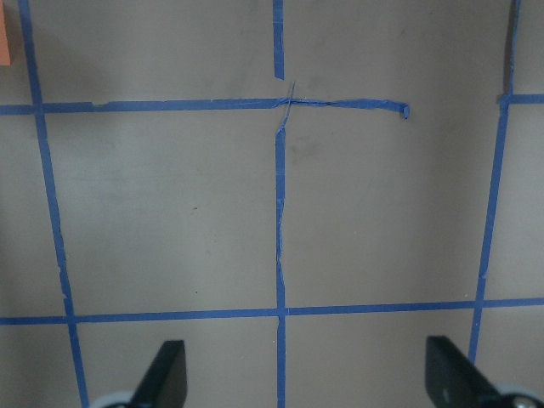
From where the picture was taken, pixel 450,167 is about 43.0 centimetres away.
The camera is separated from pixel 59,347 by 46.6 centimetres.
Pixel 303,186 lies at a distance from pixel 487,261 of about 23.7 centimetres.
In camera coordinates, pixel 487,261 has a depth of 46.1 centimetres.
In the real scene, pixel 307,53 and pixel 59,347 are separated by 43.7 centimetres, point to point.
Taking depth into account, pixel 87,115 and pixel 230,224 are 18.5 centimetres apart.
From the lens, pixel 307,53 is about 39.4 centimetres away.
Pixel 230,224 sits 43.7 centimetres from the camera.
